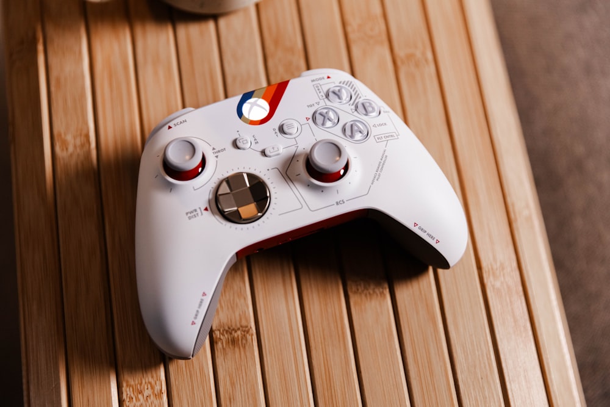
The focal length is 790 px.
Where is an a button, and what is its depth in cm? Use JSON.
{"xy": [243, 198], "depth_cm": 37.4}
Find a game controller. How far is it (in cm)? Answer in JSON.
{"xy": [277, 191], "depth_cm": 37.7}
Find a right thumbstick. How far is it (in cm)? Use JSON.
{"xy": [327, 161], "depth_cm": 37.2}
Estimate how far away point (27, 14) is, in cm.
44.4
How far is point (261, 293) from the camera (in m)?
0.406
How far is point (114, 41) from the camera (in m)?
0.438
